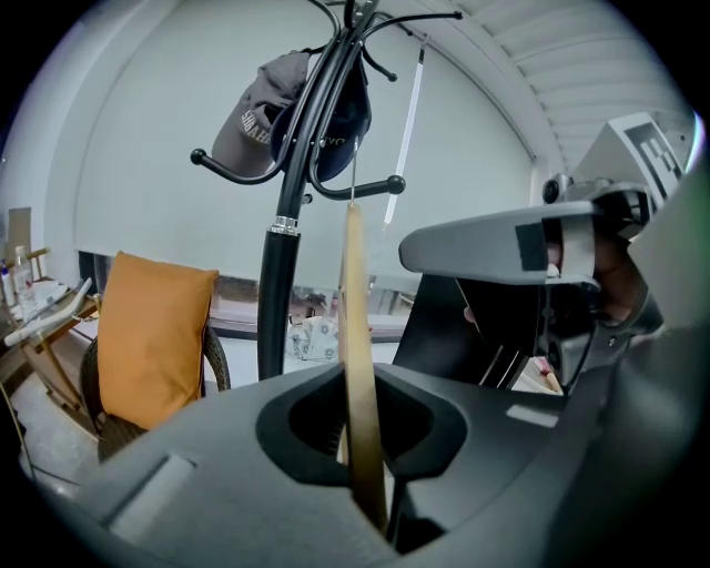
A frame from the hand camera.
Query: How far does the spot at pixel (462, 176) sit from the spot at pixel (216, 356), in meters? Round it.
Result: Approx. 1.43 m
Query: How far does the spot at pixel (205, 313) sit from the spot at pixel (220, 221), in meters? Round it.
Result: Approx. 0.36 m
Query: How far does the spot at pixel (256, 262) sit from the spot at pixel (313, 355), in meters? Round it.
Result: Approx. 0.49 m
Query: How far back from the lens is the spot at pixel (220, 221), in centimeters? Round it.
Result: Approx. 52 cm
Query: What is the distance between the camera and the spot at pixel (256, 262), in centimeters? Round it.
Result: Approx. 61 cm
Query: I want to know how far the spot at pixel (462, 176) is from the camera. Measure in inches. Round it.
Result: Approx. 32 in
